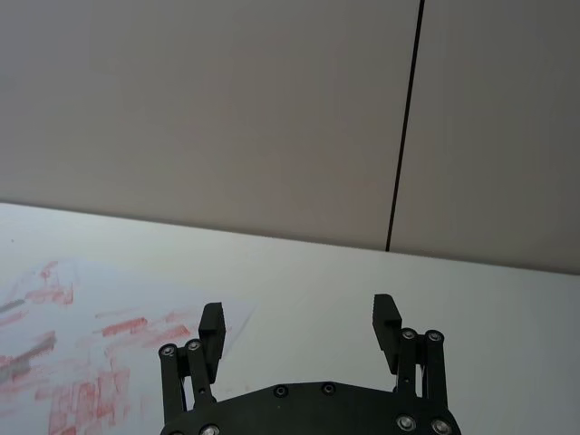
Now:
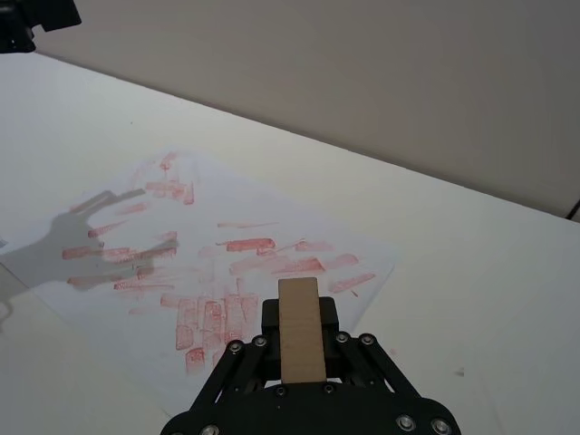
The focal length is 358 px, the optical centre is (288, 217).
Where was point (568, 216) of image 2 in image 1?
[386, 248]
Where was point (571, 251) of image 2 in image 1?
[386, 275]
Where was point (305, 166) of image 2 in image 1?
[177, 250]
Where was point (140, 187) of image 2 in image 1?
[20, 297]
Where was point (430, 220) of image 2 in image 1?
[280, 274]
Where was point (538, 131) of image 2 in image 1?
[341, 192]
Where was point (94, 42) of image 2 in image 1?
out of view
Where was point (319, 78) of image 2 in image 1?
[178, 177]
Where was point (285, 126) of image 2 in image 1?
[161, 219]
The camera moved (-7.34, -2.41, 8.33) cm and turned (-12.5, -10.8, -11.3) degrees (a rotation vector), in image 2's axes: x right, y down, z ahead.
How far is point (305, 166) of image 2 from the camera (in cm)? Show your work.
Match in image 1: (177, 250)
Lens distortion: small
Without the rotation = (177, 250) rotated by (12.5, 10.8, 11.3) degrees = (250, 157)
Shift in x = 250 - 305 = -55 px
Pixels from centre = 250 - 288 = -38 px
Depth = (focal length * move right - pixels from centre * move ahead) / shift = (358 * (-7.34) - (-38) * 8.33) / (-55) = (-2627.72 - (-316.54)) / (-55) = -2311.18 / (-55) = 42.0 cm
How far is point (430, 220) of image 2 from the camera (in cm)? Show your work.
Match in image 1: (280, 274)
Lens distortion: small
Without the rotation = (280, 274) rotated by (12.5, 10.8, 11.3) degrees = (344, 200)
Shift in x = 344 - 430 = -86 px
Pixels from centre = 344 - 288 = 56 px
Depth = (focal length * move right - pixels from centre * move ahead) / shift = (358 * (-7.34) - 56 * 8.33) / (-86) = (-2627.72 - 466.48) / (-86) = -3094.2 / (-86) = 36.0 cm
